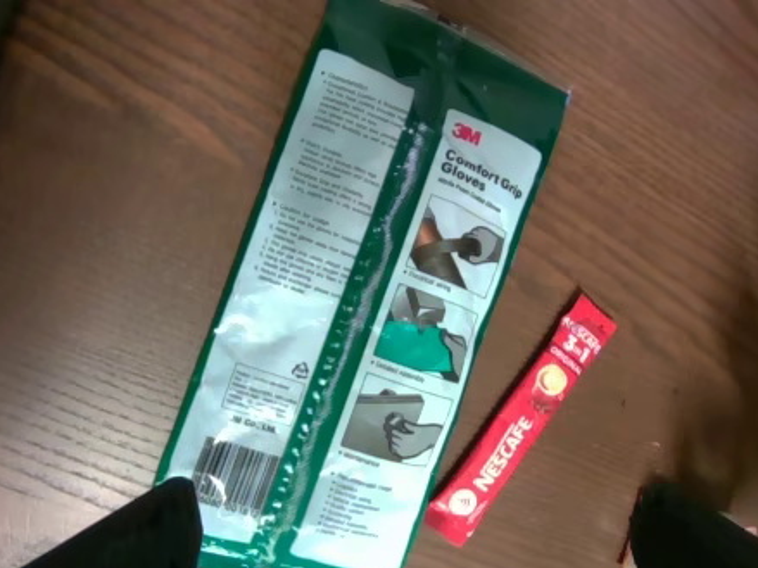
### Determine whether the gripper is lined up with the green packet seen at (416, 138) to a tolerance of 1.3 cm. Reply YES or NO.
NO

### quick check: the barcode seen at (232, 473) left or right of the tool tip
Left

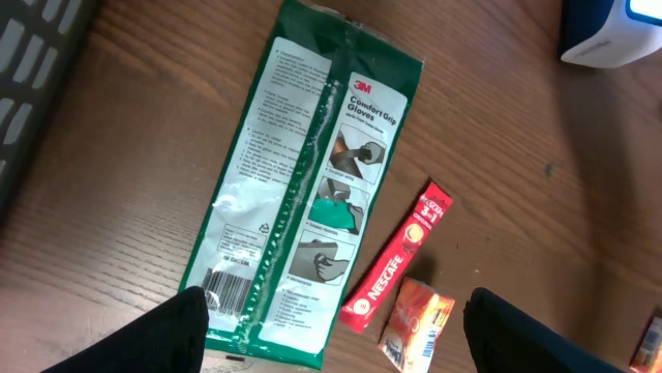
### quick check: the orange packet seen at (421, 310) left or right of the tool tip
Right

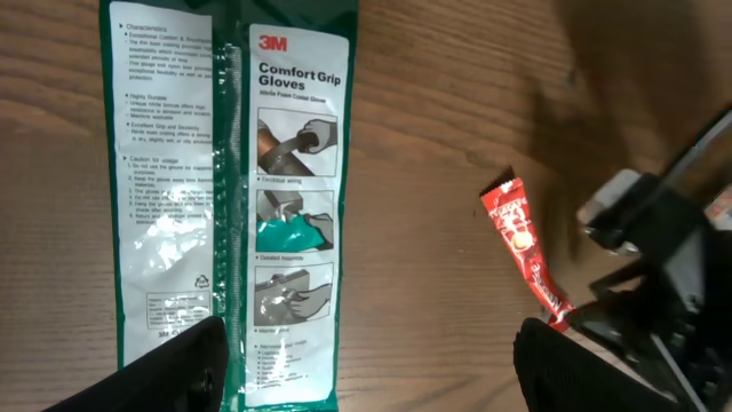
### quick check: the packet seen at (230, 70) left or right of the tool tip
Left

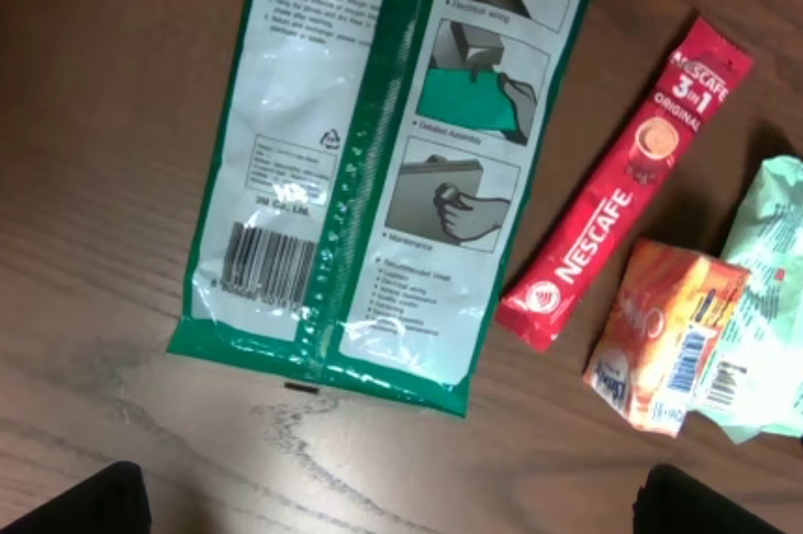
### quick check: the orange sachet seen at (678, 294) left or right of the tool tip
Right

